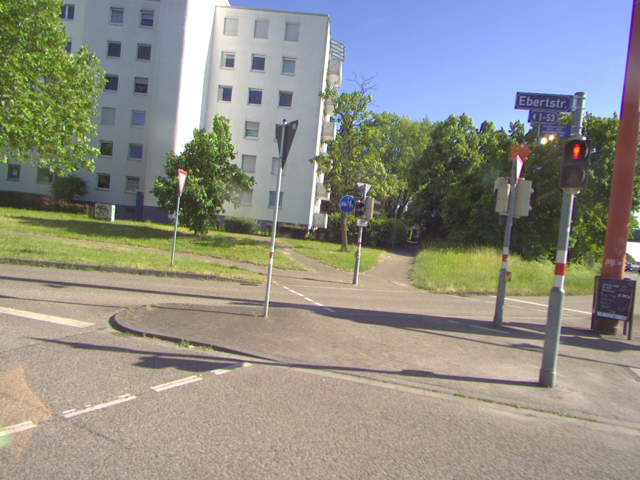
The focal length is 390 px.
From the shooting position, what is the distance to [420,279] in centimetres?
1702

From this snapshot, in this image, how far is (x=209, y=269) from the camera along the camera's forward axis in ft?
41.1

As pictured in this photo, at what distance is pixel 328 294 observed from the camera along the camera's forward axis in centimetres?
1100

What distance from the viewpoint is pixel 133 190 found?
35155mm

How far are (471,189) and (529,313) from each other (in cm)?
2098

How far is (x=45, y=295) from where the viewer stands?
687cm

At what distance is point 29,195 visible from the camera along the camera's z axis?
31244 millimetres

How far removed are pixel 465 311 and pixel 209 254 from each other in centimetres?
1190

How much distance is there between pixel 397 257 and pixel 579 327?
1565 cm

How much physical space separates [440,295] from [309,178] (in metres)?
21.8

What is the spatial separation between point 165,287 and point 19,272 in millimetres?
3238

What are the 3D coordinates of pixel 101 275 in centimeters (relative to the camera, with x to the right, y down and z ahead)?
(-554, 86, 1011)

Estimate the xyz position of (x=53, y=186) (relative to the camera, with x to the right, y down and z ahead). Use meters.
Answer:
(-21.54, -4.16, 32.54)

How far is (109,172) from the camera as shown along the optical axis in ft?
115

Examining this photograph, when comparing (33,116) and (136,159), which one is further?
(136,159)

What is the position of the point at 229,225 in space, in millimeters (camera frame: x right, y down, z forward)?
(-6633, -1041, 29163)

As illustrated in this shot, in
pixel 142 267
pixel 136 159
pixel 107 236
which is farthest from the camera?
pixel 136 159

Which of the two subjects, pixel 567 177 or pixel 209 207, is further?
pixel 209 207

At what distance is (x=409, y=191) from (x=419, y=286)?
4655 cm

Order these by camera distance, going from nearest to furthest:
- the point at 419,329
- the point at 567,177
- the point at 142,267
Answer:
the point at 567,177 < the point at 419,329 < the point at 142,267

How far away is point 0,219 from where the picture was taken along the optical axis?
21519mm

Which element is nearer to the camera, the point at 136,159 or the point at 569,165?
the point at 569,165

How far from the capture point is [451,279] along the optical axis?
1680cm
